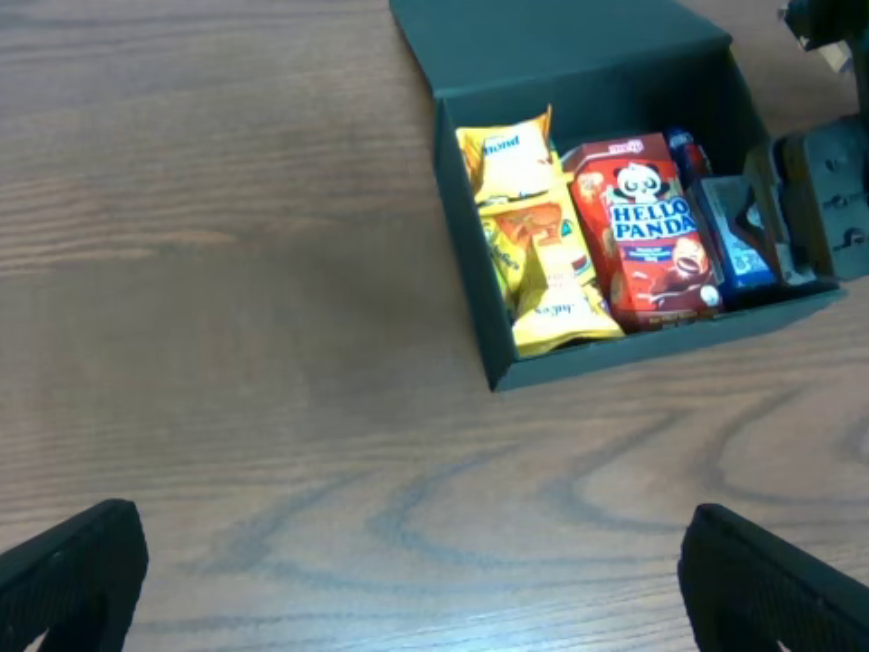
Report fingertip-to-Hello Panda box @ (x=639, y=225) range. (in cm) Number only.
33.0
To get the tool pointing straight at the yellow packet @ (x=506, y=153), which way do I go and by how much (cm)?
6.2 to the right, 0.7 up
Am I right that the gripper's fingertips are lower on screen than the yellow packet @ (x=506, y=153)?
yes
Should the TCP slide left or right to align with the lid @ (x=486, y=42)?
right
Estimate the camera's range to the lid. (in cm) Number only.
40.7
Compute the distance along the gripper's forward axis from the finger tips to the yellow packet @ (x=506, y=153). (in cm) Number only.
31.4
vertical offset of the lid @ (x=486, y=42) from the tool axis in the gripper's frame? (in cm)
7.0 up
